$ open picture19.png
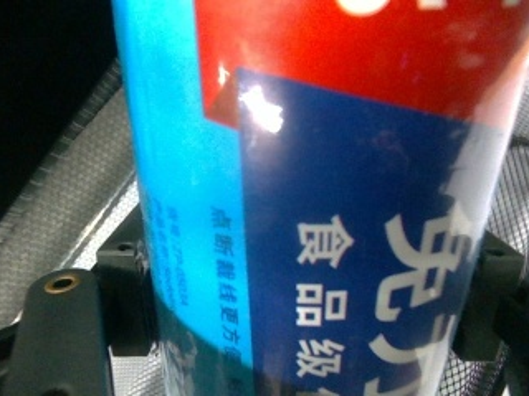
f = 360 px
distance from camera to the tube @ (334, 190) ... 4.7 centimetres
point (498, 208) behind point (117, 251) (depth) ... 14.7 centimetres
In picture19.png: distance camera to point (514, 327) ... 7.1 centimetres
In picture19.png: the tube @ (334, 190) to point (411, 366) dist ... 3.8 centimetres
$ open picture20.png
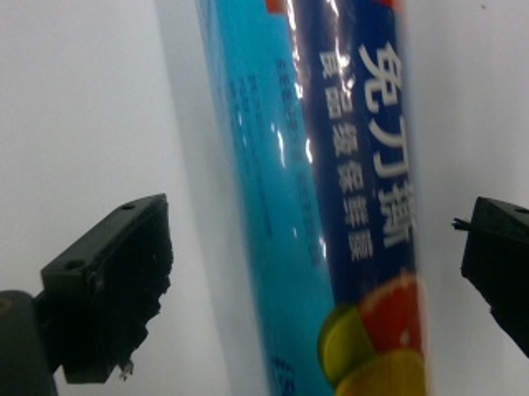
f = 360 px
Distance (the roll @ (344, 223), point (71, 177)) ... 10.9 centimetres
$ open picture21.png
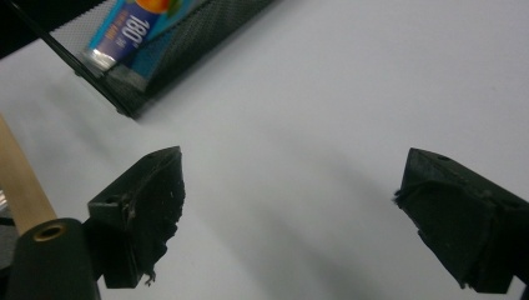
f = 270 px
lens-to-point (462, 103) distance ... 21.7 centimetres
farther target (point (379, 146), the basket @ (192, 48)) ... The basket @ (192, 48)
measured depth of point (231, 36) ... 32.1 centimetres
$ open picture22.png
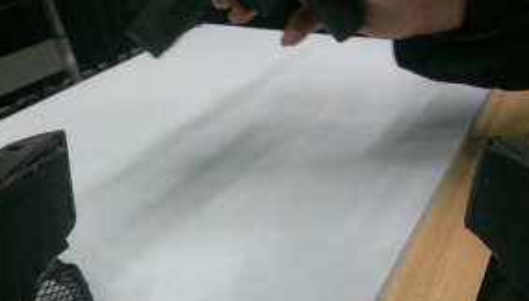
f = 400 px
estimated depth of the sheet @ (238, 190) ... 32.7 centimetres
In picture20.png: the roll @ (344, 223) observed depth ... 8.8 centimetres
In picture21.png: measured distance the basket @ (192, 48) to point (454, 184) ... 27.6 centimetres
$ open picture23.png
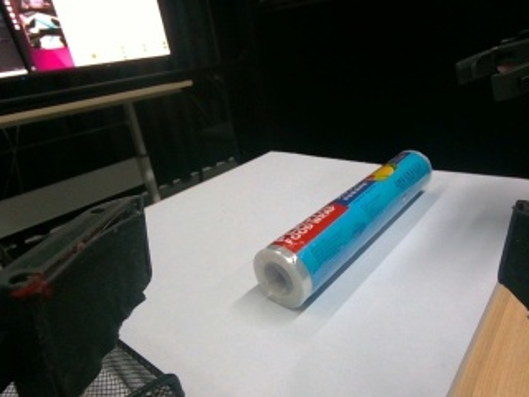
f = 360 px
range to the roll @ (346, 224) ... 34.6 centimetres
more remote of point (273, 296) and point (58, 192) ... Point (58, 192)
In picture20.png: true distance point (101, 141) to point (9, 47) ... 4.4 centimetres
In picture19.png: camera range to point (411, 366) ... 6.3 centimetres
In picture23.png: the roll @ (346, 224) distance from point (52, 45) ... 185.3 centimetres
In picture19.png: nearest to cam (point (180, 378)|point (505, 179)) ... Point (180, 378)
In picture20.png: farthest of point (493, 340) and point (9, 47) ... Point (493, 340)
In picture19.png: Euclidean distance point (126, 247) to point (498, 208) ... 22.4 centimetres
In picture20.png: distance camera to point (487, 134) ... 14.8 centimetres
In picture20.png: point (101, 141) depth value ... 13.9 centimetres
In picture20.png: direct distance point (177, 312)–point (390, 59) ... 12.7 centimetres
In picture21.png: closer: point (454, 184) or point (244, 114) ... Point (454, 184)
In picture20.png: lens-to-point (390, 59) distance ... 8.5 centimetres
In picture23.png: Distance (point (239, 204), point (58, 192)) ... 159.4 centimetres
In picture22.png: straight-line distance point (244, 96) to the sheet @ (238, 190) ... 17.7 centimetres
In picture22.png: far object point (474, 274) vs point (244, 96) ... Point (244, 96)
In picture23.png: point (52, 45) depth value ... 169.2 centimetres
